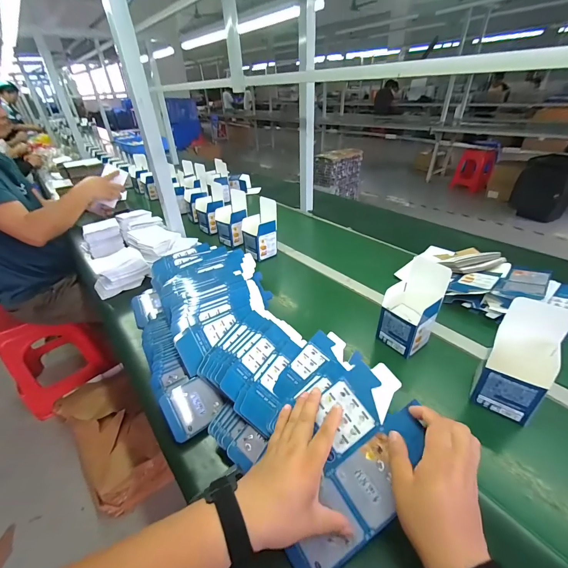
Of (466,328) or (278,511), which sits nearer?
(278,511)

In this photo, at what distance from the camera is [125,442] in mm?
1002

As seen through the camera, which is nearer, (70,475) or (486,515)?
(486,515)

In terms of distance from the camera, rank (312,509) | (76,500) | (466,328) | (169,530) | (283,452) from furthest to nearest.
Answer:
1. (76,500)
2. (466,328)
3. (283,452)
4. (312,509)
5. (169,530)

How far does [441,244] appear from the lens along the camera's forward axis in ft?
3.964

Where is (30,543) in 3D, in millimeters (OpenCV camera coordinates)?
(-890, 912, 1014)

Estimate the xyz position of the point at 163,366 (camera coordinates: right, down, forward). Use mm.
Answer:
(-219, 150, 526)

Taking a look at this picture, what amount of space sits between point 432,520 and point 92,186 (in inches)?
51.98

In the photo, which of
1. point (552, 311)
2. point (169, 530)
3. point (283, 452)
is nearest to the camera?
point (169, 530)

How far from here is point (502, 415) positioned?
48.7cm

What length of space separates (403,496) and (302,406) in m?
0.149

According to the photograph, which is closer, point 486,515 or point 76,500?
point 486,515

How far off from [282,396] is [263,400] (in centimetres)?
3.3

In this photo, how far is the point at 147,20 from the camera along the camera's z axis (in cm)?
113.8

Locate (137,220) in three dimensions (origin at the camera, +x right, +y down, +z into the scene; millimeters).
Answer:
(-532, -231, 1051)

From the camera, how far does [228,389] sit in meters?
0.461

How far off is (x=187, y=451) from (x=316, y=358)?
25.8cm

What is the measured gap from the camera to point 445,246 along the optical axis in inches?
46.81

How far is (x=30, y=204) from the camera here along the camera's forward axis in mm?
1078

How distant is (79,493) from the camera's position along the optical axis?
46.75 inches

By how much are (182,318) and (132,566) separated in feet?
1.191

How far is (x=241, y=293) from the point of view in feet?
2.013

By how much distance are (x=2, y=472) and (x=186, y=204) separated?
4.293 feet
